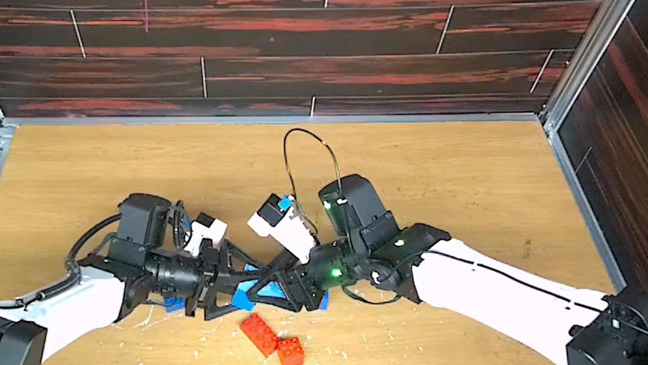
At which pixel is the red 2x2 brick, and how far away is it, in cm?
(291, 353), 87.3 cm
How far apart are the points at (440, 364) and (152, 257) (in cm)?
47.7
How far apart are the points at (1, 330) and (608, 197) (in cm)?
106.0
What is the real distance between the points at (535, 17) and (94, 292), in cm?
90.9
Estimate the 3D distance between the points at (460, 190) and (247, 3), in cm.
53.2
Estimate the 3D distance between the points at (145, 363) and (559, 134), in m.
0.977
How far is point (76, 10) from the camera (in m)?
1.040
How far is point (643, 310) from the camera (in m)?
0.473
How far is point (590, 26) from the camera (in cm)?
107.2
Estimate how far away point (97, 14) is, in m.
1.047
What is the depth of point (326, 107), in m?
1.225
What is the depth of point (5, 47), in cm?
111.3
